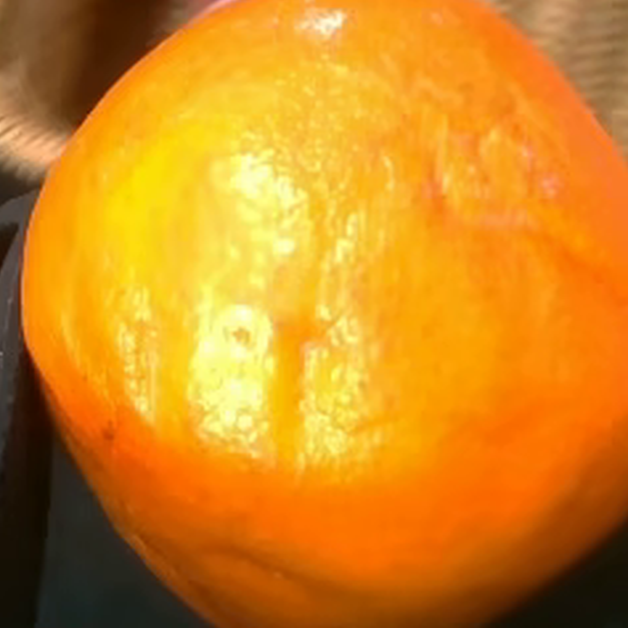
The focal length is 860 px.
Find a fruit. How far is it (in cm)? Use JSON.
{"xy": [353, 306], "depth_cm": 7.5}
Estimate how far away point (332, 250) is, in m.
0.076
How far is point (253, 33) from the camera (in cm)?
8.8
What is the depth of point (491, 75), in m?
0.085
